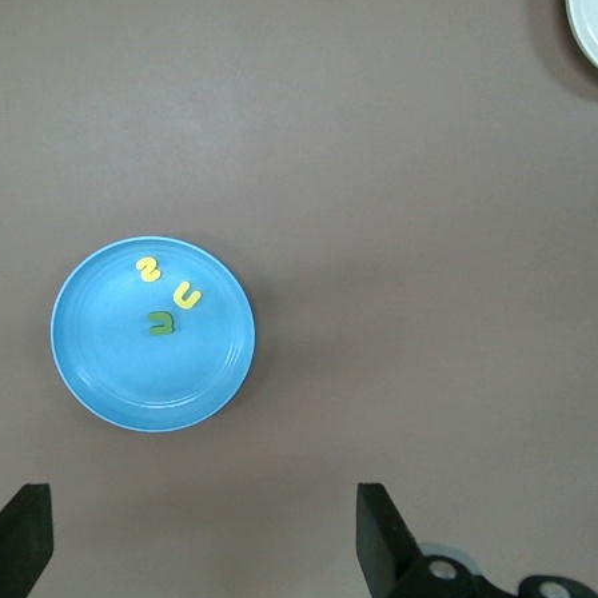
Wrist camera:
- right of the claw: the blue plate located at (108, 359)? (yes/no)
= no
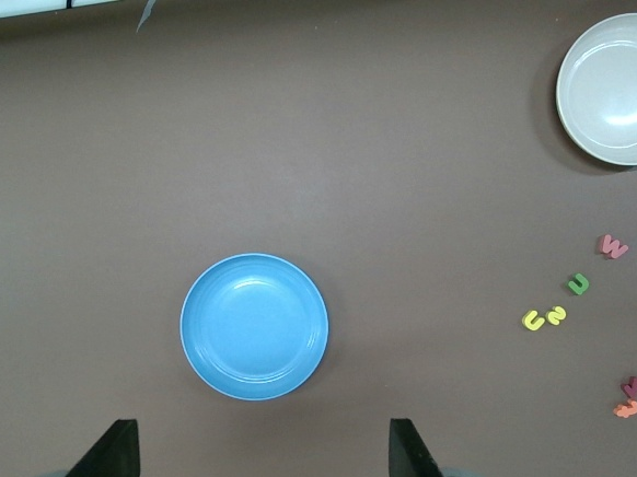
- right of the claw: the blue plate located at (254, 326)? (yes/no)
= no
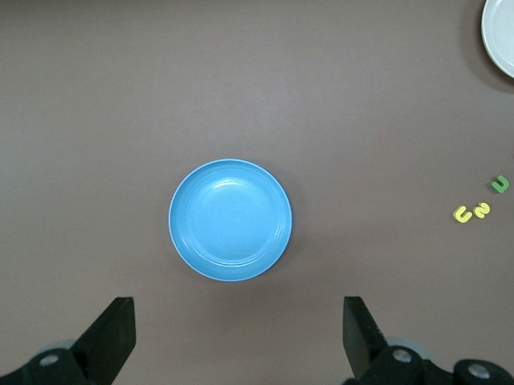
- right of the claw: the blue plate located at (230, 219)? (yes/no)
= no
